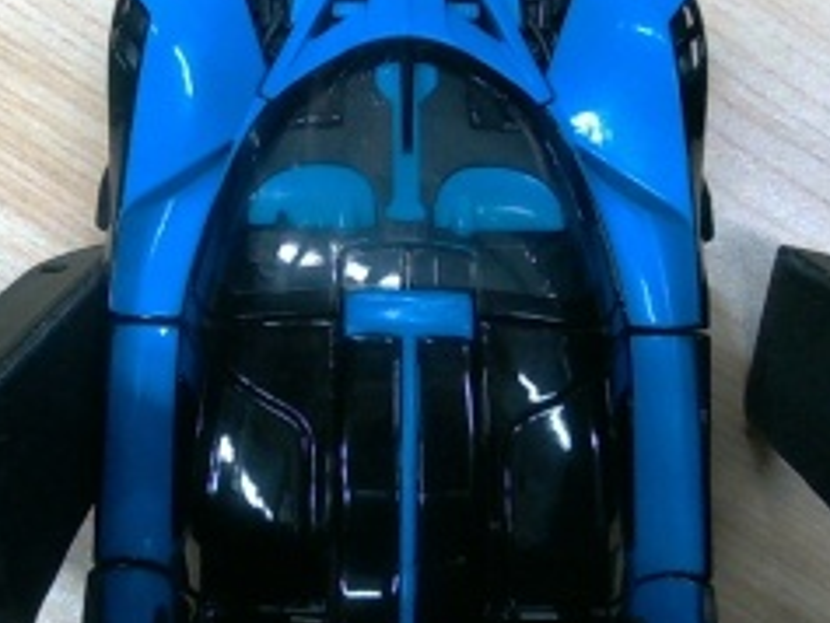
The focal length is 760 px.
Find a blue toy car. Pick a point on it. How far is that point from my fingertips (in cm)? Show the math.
Where the fingertips would meet: pixel (430, 295), depth ≈ 11.2 cm
Blue toy car: pixel (404, 194), depth ≈ 7.3 cm
Forward = object depth - fingertip depth = 7.3 - 11.2 = -3.9 cm
Right of the fingertips ≈ -0.6 cm
Down from the fingertips ≈ -1.2 cm
Distance = √(forward² + right² + down²) = √((-3.9)² + (-0.6)² + (-1.2)²) = 4.1 cm
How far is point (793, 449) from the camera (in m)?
0.083
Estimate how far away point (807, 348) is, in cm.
8.0
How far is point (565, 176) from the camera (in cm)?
7.7
